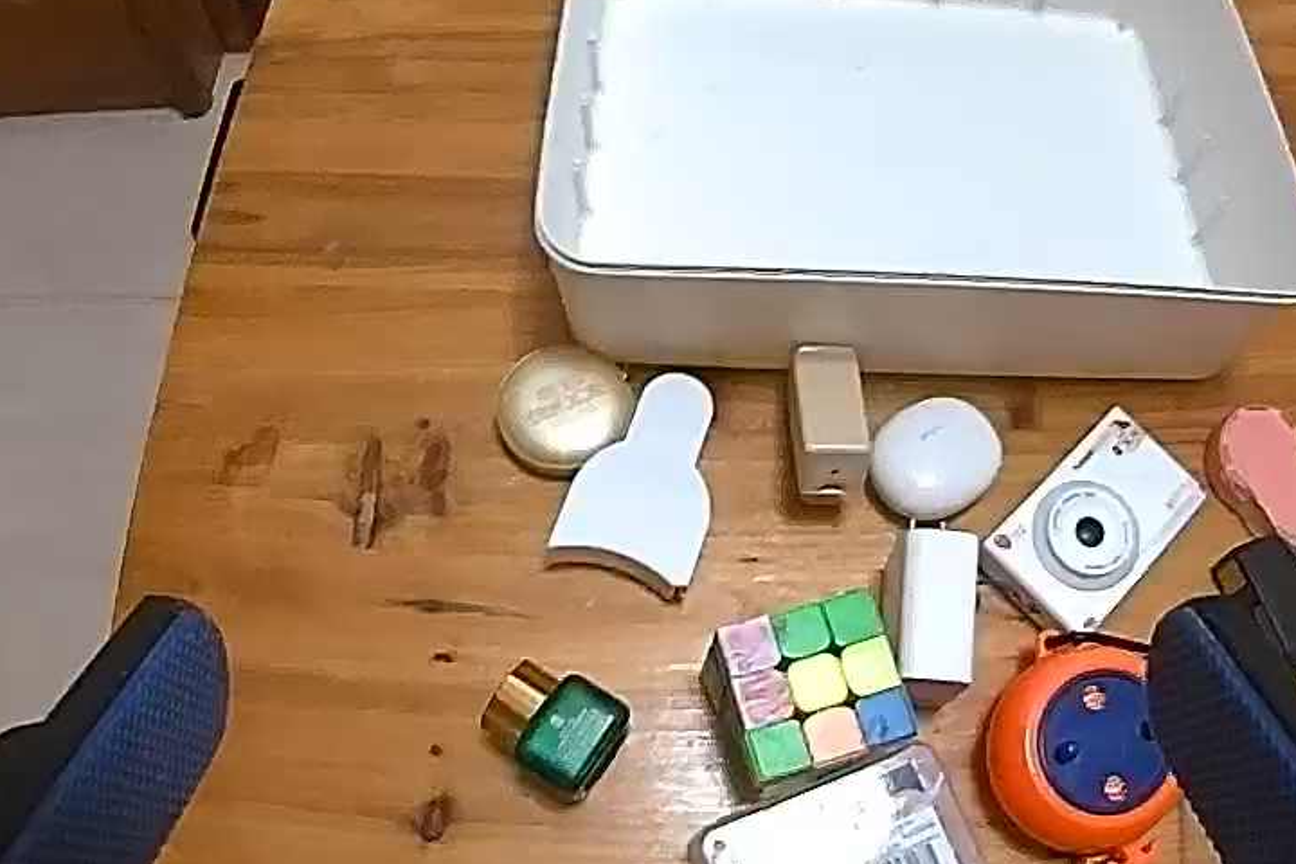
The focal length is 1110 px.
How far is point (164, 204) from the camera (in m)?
1.281
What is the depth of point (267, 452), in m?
0.424
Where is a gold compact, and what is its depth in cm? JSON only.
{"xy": [562, 407], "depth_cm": 42.1}
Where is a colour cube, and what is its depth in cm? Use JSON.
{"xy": [814, 686], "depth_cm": 33.0}
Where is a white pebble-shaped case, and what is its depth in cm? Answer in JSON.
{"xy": [931, 458], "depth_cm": 40.8}
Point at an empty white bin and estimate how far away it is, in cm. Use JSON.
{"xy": [927, 98], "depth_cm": 53.2}
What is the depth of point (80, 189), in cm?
129.1
